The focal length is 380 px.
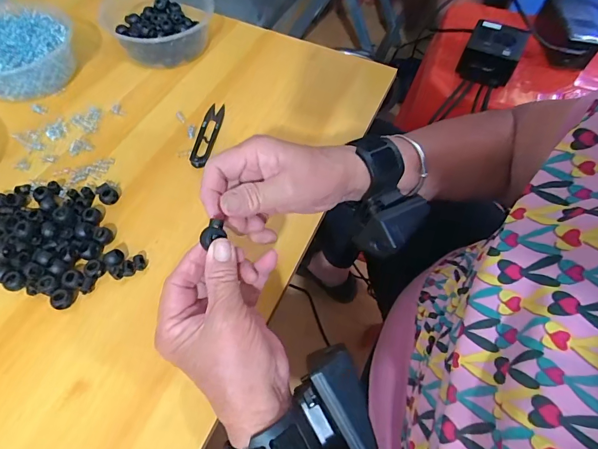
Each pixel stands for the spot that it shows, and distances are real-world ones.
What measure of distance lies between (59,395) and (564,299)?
1.128 feet

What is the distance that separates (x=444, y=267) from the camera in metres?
0.350

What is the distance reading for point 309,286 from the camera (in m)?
0.816

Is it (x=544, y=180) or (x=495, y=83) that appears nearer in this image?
(x=544, y=180)

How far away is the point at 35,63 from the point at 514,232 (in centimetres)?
50.1

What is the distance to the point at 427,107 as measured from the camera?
1.760ft

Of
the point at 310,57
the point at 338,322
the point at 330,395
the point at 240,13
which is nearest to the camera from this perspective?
the point at 330,395

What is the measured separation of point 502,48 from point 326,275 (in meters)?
0.489

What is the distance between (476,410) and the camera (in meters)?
0.187

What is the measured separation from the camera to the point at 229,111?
0.451m

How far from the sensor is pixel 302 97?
47.0 cm

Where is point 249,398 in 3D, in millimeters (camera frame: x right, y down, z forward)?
(-29, 99, 216)

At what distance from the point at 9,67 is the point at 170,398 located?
0.399 metres

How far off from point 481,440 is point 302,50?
477mm

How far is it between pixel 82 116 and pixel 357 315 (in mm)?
616

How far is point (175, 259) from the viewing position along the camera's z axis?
1.162 ft

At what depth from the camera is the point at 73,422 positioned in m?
0.282

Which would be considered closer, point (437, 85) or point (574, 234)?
point (574, 234)

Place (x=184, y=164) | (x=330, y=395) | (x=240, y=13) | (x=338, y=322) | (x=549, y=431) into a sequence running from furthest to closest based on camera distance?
(x=240, y=13) > (x=338, y=322) > (x=184, y=164) > (x=330, y=395) > (x=549, y=431)

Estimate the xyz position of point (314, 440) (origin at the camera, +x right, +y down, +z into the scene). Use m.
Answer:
(0.009, 0.127, 0.223)

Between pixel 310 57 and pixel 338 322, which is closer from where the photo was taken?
pixel 310 57

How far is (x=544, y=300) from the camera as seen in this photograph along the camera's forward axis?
18.6 cm

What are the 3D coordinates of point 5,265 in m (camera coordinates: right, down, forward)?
(-0.256, 0.035, 0.329)
